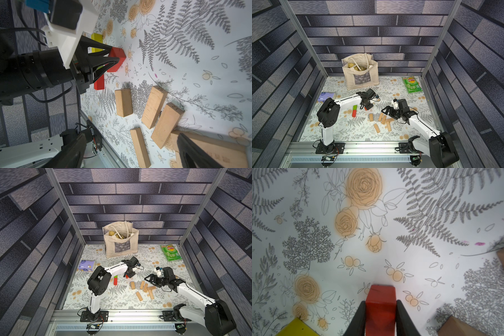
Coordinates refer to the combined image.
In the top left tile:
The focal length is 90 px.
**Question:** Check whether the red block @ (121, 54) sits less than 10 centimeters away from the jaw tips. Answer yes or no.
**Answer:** No

